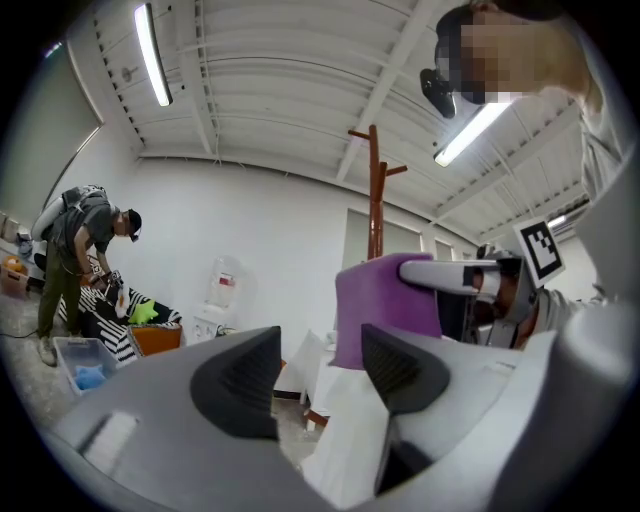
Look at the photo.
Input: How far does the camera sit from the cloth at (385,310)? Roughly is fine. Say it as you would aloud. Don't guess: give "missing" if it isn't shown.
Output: Fifteen centimetres.
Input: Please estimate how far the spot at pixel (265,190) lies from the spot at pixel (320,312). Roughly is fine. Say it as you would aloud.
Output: One hundred sixty-six centimetres.
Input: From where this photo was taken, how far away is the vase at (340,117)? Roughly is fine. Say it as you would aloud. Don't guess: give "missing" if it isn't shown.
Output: missing
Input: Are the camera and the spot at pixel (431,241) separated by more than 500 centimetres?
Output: No.
